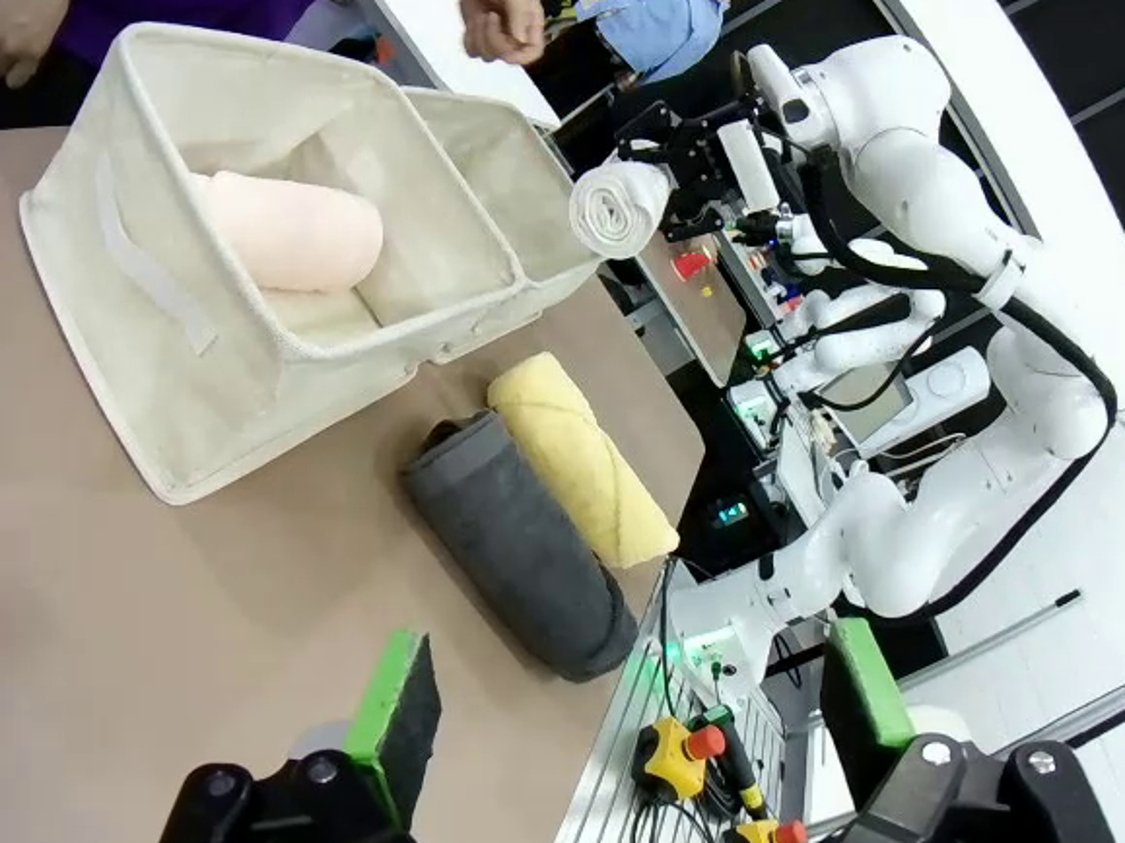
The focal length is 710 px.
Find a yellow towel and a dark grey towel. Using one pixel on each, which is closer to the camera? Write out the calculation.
Yellow towel: pixel (572, 455), depth ~ 62.3 cm
Dark grey towel: pixel (480, 496), depth ~ 46.8 cm
Depths: 46.8 < 62.3
Answer: dark grey towel
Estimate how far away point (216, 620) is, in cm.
31.4
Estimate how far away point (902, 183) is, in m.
0.557
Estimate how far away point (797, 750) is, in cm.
119.4
